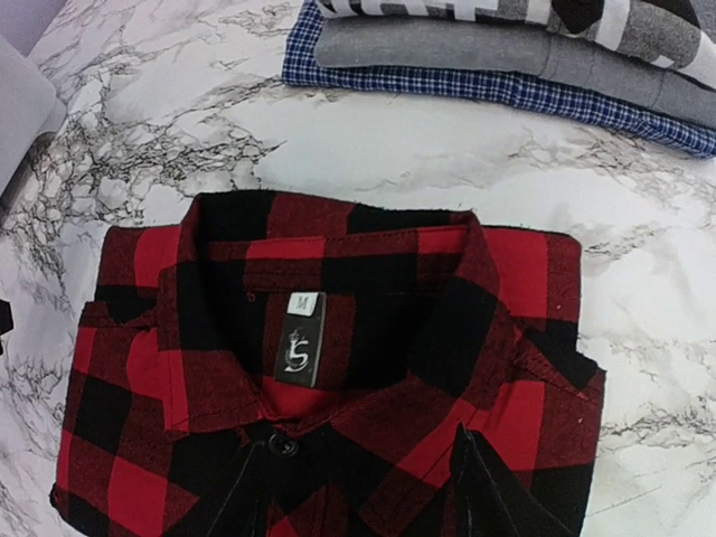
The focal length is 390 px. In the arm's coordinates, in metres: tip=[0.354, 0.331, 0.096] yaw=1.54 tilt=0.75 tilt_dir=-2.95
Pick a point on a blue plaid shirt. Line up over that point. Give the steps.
Blue plaid shirt: pixel (526, 92)
Going straight down, the gripper lands at: (370, 439)
Offset right in the picture ~ 0.086 m
Offset up in the picture ~ 0.164 m
Picture right, in the arm's axes = (cos(yaw), sin(yaw)) = (cos(1.54), sin(1.54)) = (0.031, 1.000)
Picture up, in the arm's axes = (-sin(yaw), cos(yaw)) = (-1.000, 0.031)
Move = offset right * picture right + offset up * picture up = 0.086 * (0.031, 1.000) + 0.164 * (-1.000, 0.031) = (-0.161, 0.091) m
Target = tip + move = (0.354, 0.331) + (-0.161, 0.091) = (0.193, 0.422) m
Distance to move = sqrt((-0.161)**2 + 0.091**2) = 0.185 m
Lined up before moving (within 0.02 m)? 0.185 >= 0.02, so no
